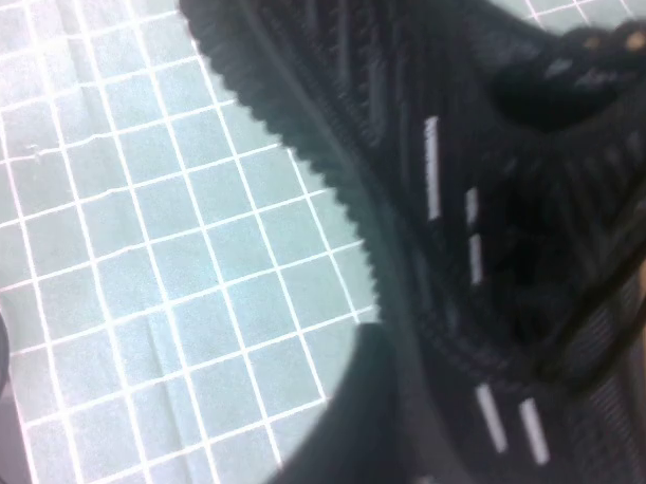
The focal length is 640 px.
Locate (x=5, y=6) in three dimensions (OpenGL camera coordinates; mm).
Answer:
(-272, 202, -556)

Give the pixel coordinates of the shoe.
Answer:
[477,199]

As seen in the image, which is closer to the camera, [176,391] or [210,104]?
[176,391]

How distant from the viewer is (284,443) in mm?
420

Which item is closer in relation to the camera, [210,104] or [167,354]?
[167,354]

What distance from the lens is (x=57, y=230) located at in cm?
47.6

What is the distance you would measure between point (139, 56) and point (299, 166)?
0.553ft

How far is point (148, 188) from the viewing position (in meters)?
0.490

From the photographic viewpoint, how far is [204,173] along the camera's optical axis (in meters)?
0.496

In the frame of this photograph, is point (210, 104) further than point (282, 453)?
Yes

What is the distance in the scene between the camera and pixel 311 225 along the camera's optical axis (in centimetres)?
48.0

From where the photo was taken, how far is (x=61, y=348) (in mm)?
442

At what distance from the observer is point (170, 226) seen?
47.8cm

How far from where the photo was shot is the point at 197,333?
1.467 feet

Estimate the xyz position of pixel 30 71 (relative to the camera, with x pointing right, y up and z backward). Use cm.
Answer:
(-24.0, 14.0, -53.0)

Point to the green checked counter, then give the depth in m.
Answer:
(140, 253), 0.470 m

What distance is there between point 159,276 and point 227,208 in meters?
0.072

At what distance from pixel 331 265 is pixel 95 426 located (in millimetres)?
193

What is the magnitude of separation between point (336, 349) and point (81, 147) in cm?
25.4
